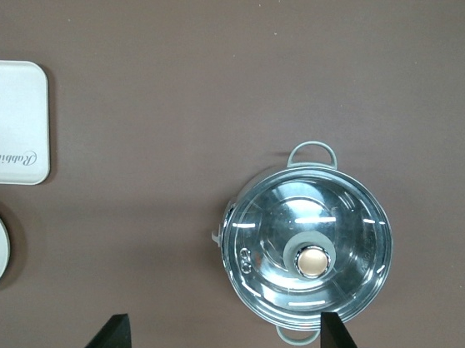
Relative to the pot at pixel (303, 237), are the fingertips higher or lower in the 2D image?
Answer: Lower.
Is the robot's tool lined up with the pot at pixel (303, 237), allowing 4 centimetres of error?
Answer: No.
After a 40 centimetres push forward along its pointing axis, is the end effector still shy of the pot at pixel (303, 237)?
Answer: No.
